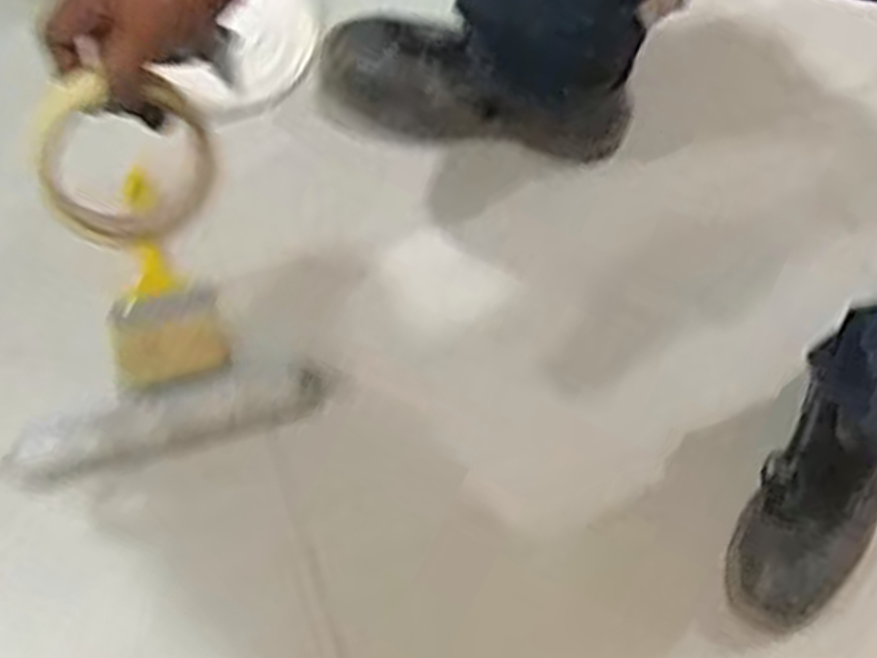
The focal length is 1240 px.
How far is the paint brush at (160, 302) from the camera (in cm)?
121.4
